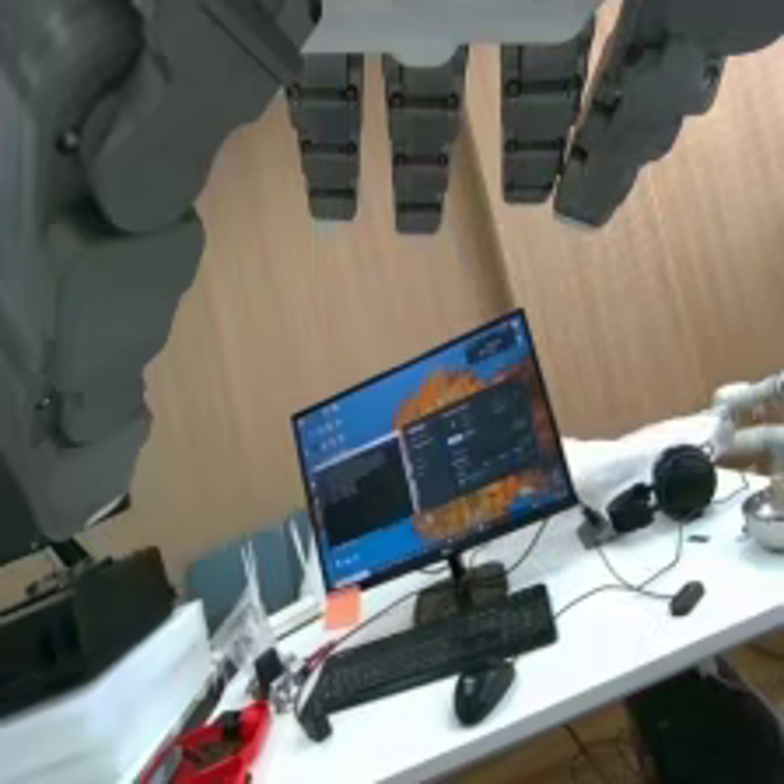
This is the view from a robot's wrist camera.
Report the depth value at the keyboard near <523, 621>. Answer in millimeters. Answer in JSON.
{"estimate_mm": 794}
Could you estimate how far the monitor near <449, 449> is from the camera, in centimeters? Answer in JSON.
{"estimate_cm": 102}
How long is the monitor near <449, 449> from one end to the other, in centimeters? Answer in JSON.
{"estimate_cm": 54}
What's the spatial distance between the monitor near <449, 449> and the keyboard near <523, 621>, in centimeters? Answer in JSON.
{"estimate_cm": 31}
